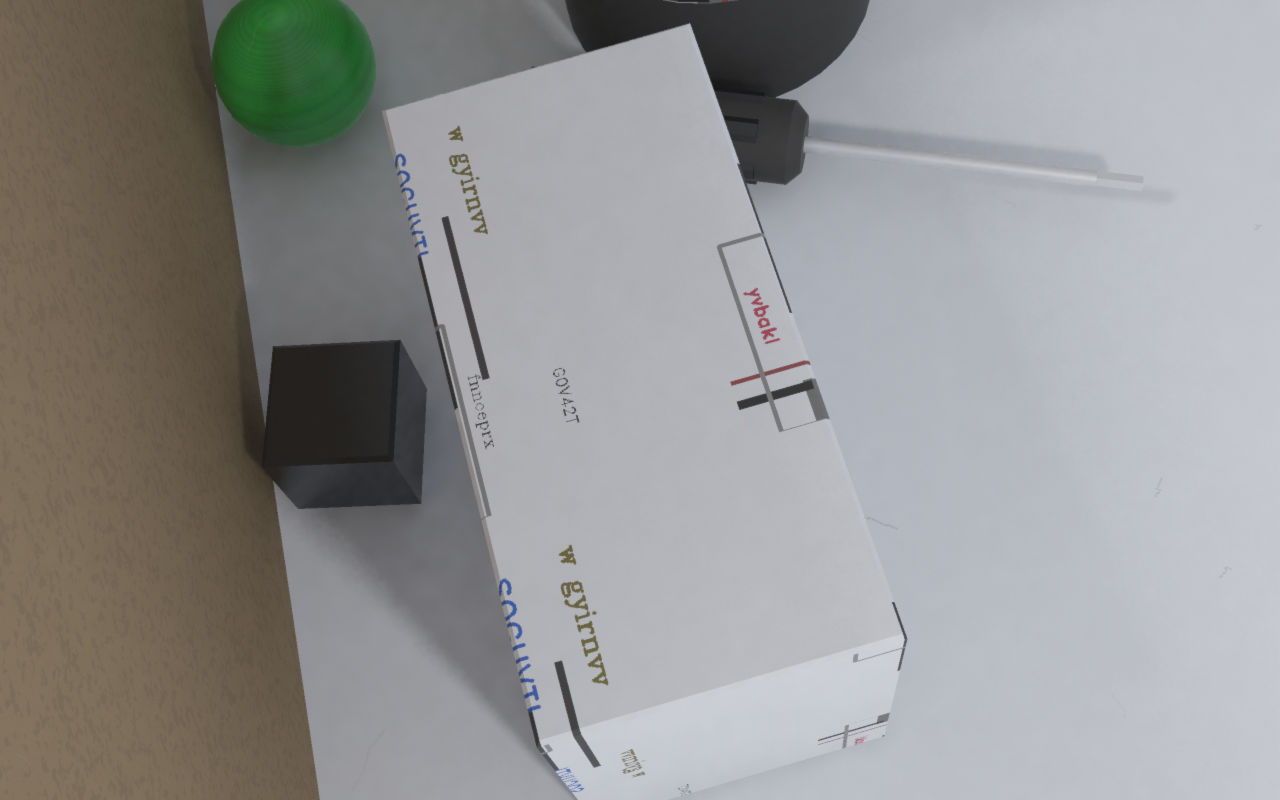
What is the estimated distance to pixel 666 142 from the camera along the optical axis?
0.920ft

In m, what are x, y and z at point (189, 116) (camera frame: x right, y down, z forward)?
(-0.102, -0.064, 0.353)

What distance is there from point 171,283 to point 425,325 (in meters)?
0.07

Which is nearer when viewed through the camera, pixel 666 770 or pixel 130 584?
pixel 130 584

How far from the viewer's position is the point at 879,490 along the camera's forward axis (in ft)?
1.08

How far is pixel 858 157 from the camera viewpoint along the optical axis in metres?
0.35

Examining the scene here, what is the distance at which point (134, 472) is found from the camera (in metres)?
0.25

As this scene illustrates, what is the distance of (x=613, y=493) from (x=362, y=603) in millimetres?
98

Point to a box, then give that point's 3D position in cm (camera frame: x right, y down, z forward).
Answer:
[643, 428], at (0.1, 0.5, 25.9)

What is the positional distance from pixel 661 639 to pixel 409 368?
11.2 cm

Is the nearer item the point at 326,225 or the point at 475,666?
the point at 475,666

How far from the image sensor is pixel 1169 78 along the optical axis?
0.36 meters

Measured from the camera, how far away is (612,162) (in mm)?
280

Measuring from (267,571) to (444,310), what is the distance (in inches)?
3.24

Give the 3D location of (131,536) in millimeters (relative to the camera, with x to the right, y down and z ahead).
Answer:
(-79, 21, 244)

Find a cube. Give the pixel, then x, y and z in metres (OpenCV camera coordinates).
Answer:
(345, 424), at (-0.060, 0.005, 0.318)

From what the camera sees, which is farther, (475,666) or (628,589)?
(475,666)

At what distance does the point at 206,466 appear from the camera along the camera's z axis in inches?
11.62

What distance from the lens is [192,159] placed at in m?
0.35
